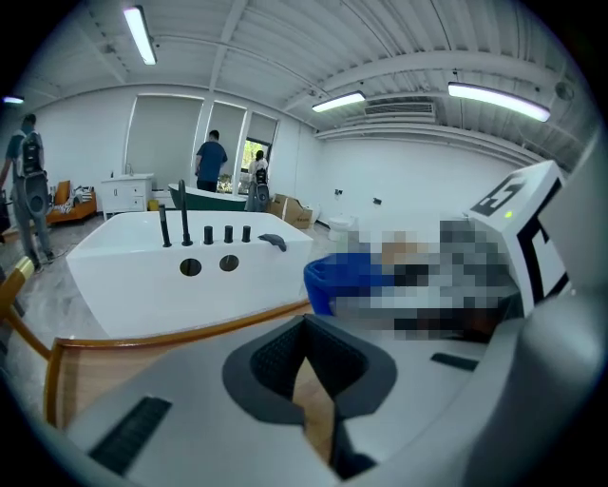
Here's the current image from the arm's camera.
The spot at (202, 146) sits 197 cm from the camera.
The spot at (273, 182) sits 367 cm from the camera.
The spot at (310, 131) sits 356 cm from the camera.
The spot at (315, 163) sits 410 cm from the camera.
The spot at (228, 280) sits 78 cm from the camera.
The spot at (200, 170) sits 213 cm from the camera.
